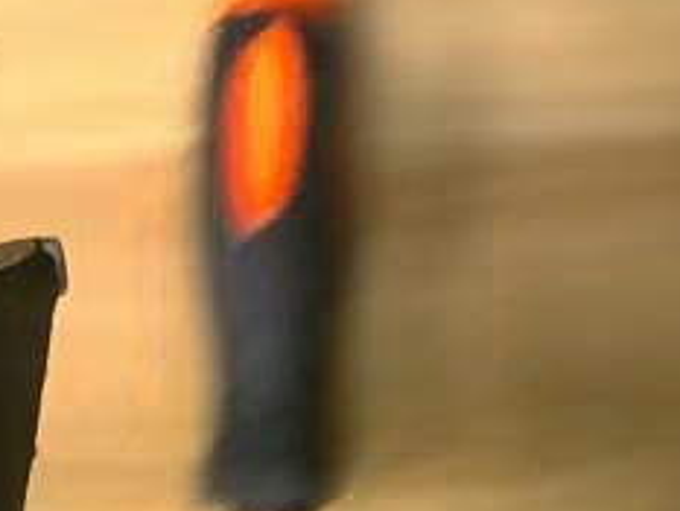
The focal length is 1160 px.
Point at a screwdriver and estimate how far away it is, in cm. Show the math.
Location: (272, 173)
Opposite edges: (217, 348), (331, 348)
Span in the image = 331 − 217 = 114 px
True span ≈ 1.8 cm
Depth = focal length × true span ÷ span in the image = 1160 × 1.8 ÷ 114 = 18.3 cm
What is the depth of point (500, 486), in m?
0.18
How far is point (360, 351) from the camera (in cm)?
18.8
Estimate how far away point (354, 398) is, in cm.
18.5
